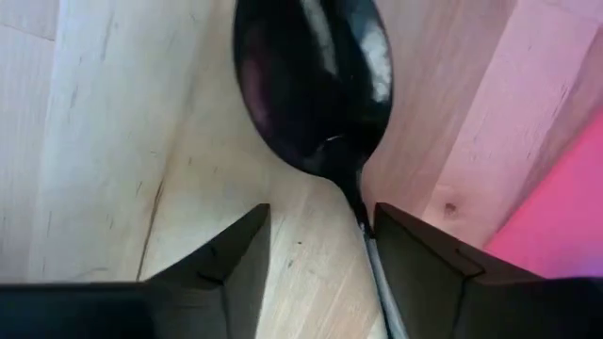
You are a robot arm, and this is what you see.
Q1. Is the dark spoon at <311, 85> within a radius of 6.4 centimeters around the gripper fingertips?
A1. Yep

